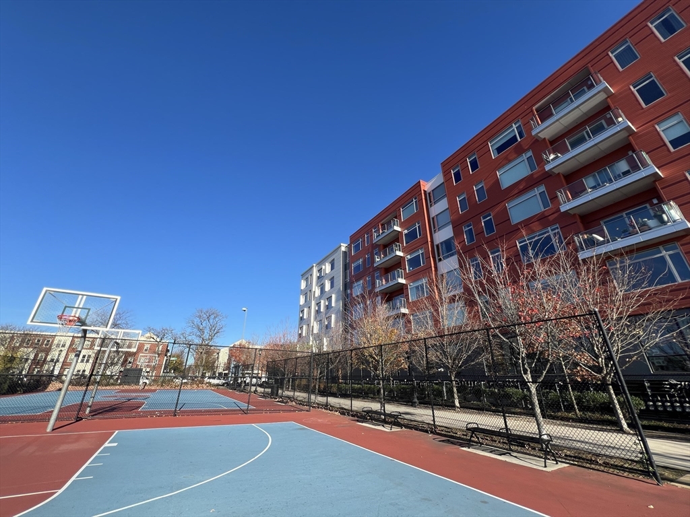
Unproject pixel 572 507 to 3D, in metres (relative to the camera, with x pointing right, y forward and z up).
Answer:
(4.11, 5.14, -4.50)

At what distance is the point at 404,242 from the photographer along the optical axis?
31859 mm

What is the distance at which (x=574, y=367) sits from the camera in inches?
571

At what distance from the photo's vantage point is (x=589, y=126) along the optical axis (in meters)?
18.4

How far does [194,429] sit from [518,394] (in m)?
16.4

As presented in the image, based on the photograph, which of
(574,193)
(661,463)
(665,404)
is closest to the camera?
(661,463)

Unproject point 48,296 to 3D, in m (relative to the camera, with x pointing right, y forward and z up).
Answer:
(-13.44, 12.88, -1.72)

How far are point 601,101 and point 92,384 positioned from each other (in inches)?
2030

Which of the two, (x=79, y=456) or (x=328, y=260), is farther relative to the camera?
(x=328, y=260)

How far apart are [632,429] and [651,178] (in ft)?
41.0

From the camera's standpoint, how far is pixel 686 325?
491 inches

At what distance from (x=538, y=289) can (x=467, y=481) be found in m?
9.99

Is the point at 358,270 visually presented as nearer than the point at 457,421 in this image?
No

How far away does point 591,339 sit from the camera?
10992mm

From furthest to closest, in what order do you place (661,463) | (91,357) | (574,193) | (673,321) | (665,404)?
(91,357) → (574,193) → (673,321) → (665,404) → (661,463)

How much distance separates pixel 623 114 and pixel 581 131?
77.6 inches

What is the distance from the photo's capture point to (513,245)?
805 inches

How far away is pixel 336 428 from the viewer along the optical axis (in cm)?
1298

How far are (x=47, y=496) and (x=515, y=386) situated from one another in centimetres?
1582

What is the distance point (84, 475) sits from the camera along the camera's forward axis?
21.6ft

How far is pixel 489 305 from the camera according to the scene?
14.1 m

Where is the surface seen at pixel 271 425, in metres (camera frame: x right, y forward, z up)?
(-3.58, 13.80, -8.09)

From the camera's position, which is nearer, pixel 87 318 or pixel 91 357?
pixel 87 318
